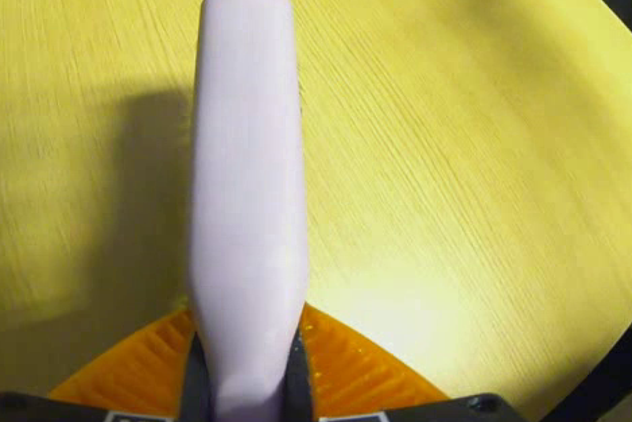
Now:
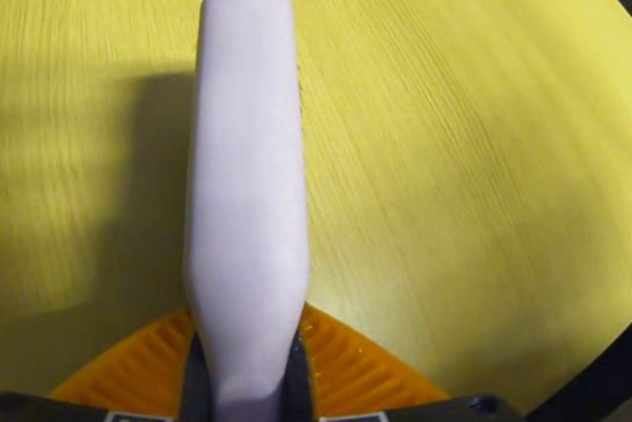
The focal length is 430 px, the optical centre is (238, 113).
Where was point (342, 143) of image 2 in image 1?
hidden
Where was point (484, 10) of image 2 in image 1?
[440, 15]
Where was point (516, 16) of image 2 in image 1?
[476, 16]
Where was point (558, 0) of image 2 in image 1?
out of view
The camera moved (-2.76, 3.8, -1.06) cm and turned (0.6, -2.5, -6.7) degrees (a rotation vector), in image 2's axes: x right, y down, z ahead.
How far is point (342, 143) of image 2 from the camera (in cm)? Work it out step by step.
Match in image 1: hidden, so can't triangulate
Depth by eye ≈ 24.1 cm
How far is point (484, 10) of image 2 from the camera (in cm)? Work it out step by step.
Match in image 1: (440, 15)
Lens distortion: too large to triangulate
Depth by eye ≈ 35.7 cm
